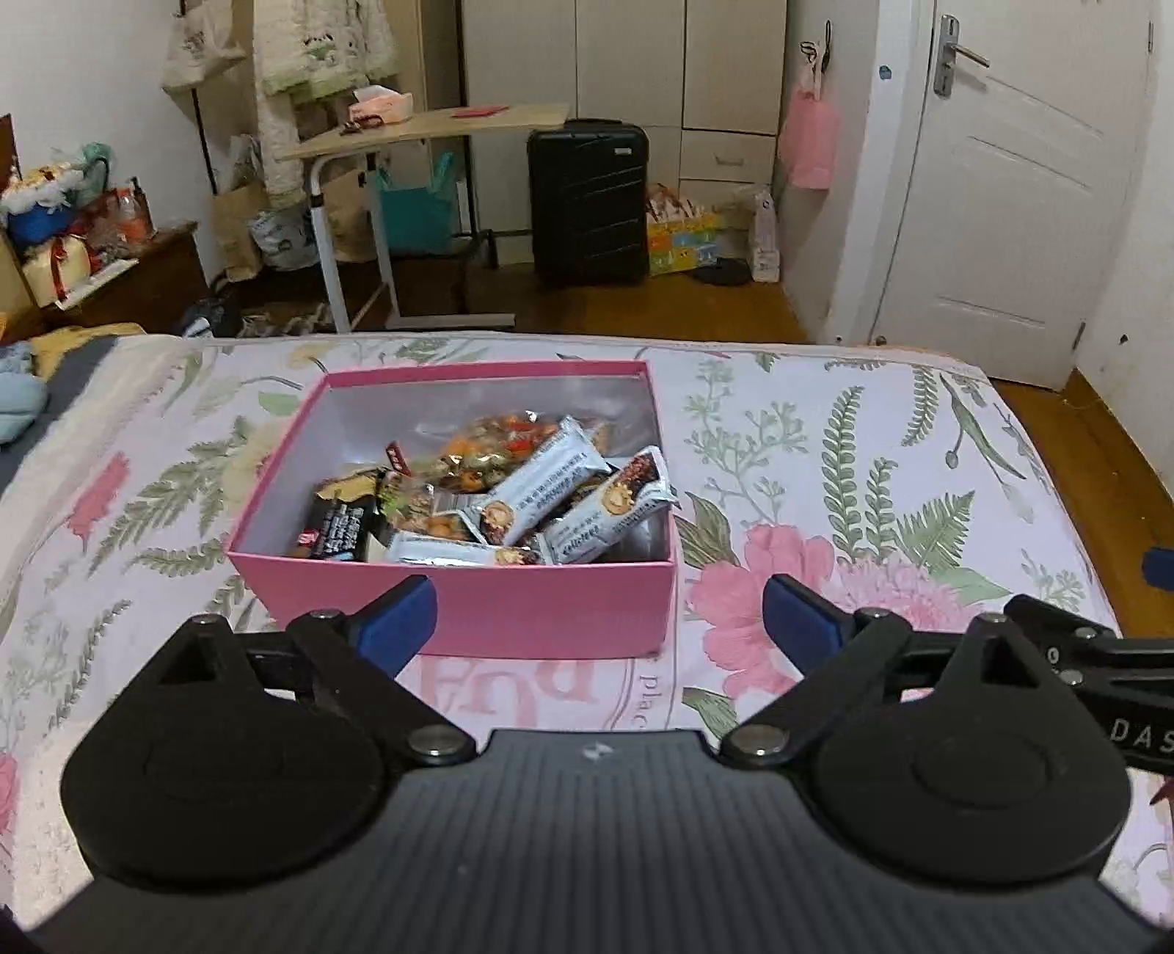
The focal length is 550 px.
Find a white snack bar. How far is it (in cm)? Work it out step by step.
Position in the image: (637, 488)
Edges: (552, 551), (666, 470)
Size in the image = √((666 - 552)² + (551 - 470)²) = 140 px
Actual size ≈ 8.7 cm
Distance from the camera = focal length × actual size / size in the image = 550 × 8.7 / 140 = 34.2 cm
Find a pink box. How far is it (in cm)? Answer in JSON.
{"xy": [596, 610], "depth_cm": 31.6}
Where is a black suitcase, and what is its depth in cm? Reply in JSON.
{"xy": [588, 166], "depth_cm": 145.8}
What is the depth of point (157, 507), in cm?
45.9
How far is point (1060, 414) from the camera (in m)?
1.308
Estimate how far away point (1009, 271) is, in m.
1.167
